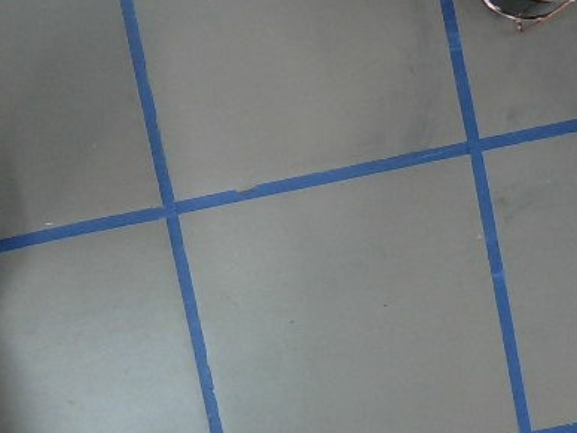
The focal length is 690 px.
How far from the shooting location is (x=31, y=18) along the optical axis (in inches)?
21.43

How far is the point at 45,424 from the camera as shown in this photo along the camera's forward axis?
0.565 meters

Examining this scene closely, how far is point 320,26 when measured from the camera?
0.532 meters

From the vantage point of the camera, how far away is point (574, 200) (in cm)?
52.8

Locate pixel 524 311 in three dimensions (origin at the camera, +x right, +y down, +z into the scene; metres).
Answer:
(0.187, 0.076, 0.536)

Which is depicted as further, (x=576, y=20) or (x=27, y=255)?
(x=27, y=255)

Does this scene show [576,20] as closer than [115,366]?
Yes

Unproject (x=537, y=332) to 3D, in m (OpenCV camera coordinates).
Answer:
(0.199, 0.093, 0.536)

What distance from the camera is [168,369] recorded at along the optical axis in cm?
55.6

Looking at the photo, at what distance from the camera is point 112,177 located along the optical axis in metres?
0.549

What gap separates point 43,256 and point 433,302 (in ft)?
1.018

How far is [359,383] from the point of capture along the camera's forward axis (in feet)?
1.797

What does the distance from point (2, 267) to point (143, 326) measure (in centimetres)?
12.1

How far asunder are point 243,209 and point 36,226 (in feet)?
0.536

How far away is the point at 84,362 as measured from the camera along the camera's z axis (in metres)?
0.560

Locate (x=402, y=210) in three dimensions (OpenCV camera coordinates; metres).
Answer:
(0.090, -0.005, 0.537)

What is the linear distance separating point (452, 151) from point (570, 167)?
3.68 inches

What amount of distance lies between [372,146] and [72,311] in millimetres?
271

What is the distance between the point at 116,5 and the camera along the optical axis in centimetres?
54.0

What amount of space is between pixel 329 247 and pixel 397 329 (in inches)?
3.36
